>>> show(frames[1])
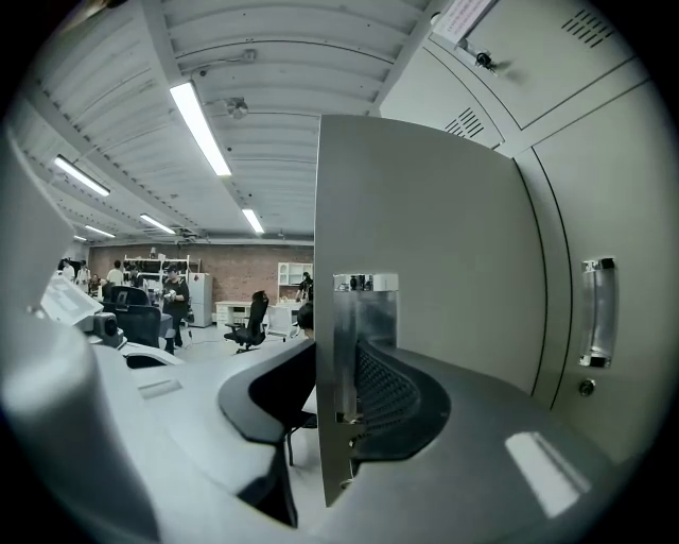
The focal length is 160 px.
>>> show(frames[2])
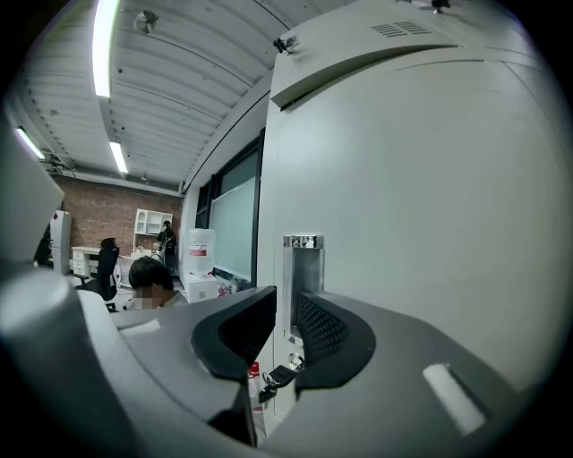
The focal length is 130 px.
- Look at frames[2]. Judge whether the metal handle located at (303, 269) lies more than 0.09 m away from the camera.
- yes
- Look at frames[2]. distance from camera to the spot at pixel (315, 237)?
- 0.10 m
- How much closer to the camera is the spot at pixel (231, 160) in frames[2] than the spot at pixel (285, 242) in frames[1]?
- 2.49 m
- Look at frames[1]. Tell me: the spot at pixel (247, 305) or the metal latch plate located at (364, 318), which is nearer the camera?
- the metal latch plate located at (364, 318)
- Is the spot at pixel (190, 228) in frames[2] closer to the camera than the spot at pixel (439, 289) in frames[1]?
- no
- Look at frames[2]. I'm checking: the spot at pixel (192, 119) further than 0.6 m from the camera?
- yes
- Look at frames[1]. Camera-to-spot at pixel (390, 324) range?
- 0.10 m
